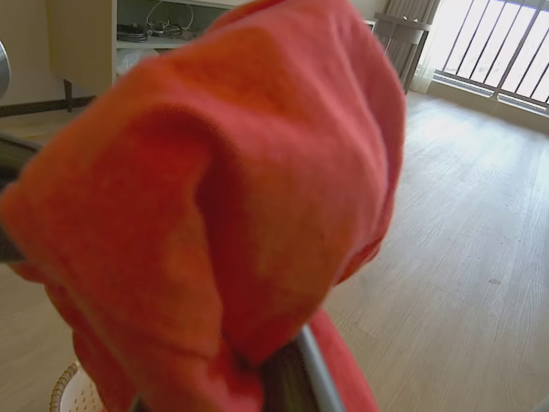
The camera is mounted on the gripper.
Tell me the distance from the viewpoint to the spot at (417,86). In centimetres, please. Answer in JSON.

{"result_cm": 325}

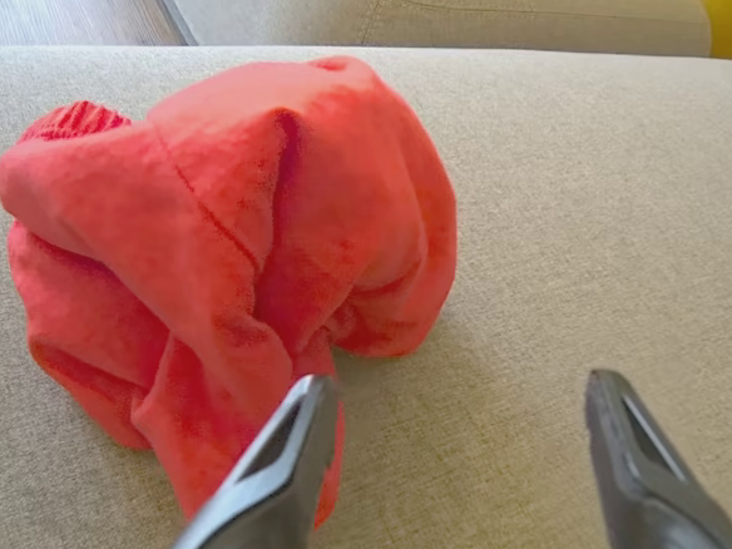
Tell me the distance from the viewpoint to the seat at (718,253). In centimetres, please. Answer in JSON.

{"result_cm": 32}

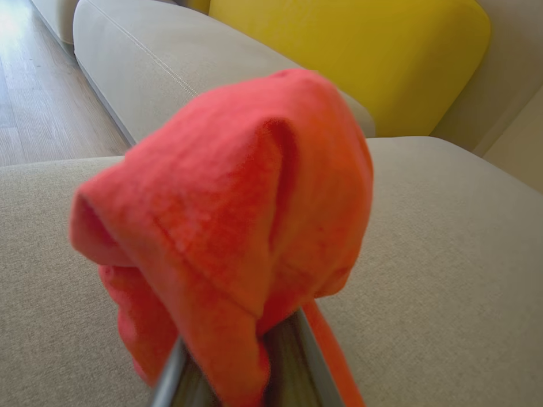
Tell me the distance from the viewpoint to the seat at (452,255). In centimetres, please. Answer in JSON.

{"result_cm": 29}

